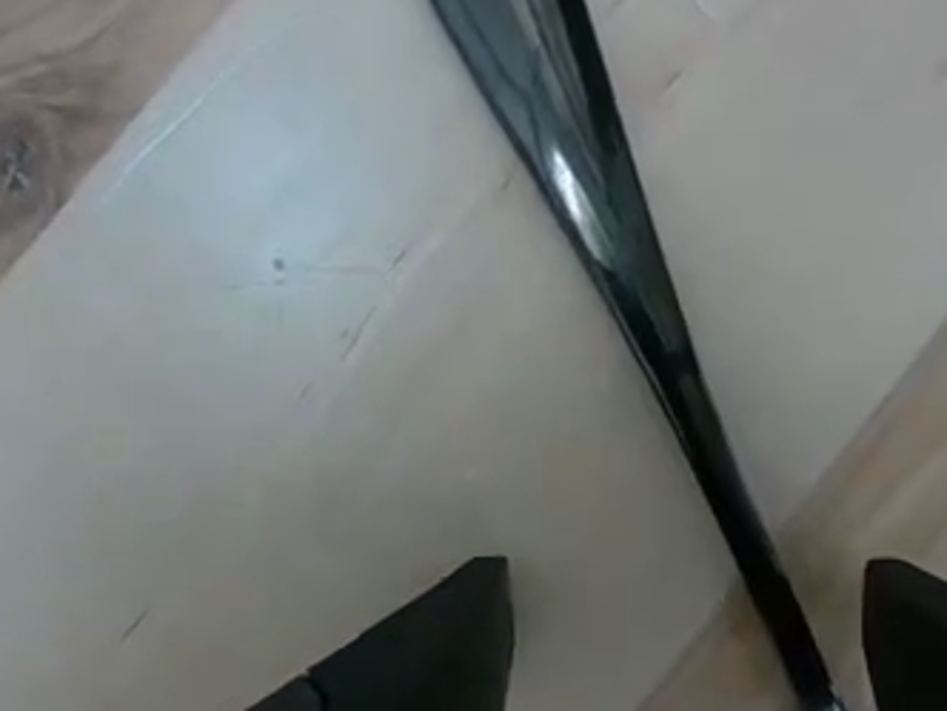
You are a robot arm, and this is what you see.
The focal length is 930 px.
If I wanted my jaws lined up with the dark fork at column 617, row 232, how far would I slide sideways? Answer: 8 mm left
Determine the vertical component, in the gripper camera image, of the dark fork at column 617, row 232's offset from the gripper's pointing line. Answer: 43 mm up
